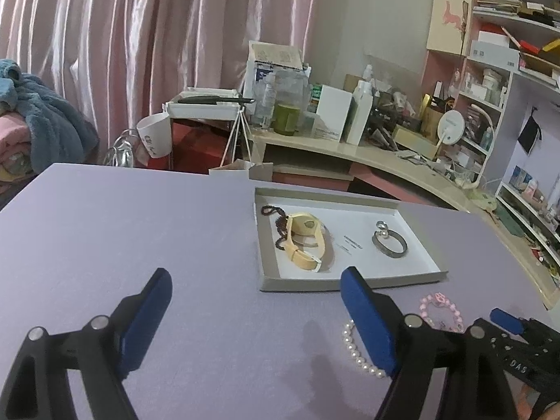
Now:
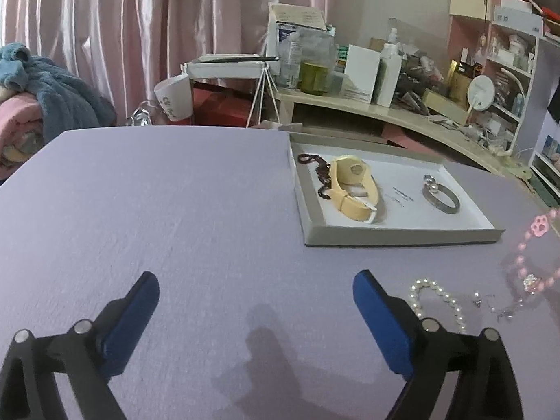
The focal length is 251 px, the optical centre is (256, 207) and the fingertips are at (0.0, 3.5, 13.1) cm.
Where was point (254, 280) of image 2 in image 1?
[221, 318]
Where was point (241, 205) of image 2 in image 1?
[210, 255]
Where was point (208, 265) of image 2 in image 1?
[183, 304]
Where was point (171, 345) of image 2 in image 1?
[160, 365]
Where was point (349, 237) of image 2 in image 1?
[296, 285]
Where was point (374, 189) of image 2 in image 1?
[322, 241]
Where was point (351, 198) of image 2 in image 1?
[300, 252]
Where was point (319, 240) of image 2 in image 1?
[272, 288]
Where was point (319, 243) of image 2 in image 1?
[271, 289]
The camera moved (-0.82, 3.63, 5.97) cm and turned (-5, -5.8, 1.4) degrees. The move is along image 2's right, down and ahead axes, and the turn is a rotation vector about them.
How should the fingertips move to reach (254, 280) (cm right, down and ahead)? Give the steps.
In image 1: (221, 318)
Lens distortion: too large to triangulate
Depth by eye ~ 18.7 cm
Right of the camera ~ -0.2 cm
Down from the camera ~ 5.6 cm
From the fingertips = (right, down, depth) - fingertips = (-0.2, 5.6, 18.7) - (0.0, 3.5, 13.1) = (-0.2, 2.1, 5.6) cm
Between the fingers? no
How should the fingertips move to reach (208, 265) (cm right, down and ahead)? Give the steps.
In image 1: (183, 304)
Lens distortion: too large to triangulate
Depth by eye ~ 19.4 cm
Right of the camera ~ -3.9 cm
Down from the camera ~ 4.6 cm
From the fingertips = (right, down, depth) - fingertips = (-3.9, 4.6, 19.4) - (0.0, 3.5, 13.1) = (-3.9, 1.1, 6.3) cm
Between the fingers? no
